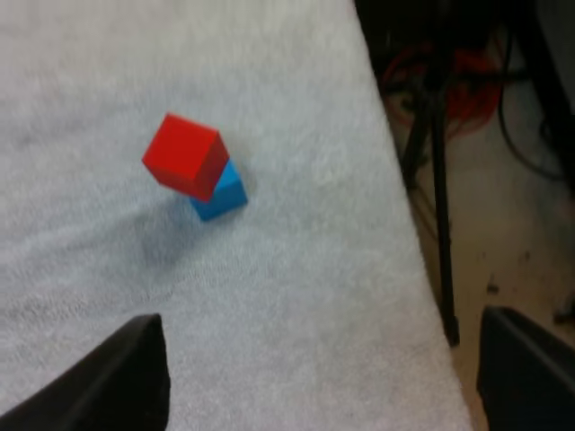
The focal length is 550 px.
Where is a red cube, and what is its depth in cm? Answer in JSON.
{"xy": [186, 156], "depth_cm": 36.4}
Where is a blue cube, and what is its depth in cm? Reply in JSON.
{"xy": [228, 197], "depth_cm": 41.6}
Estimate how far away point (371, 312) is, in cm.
40.4
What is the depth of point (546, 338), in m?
0.095
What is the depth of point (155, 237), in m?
0.429
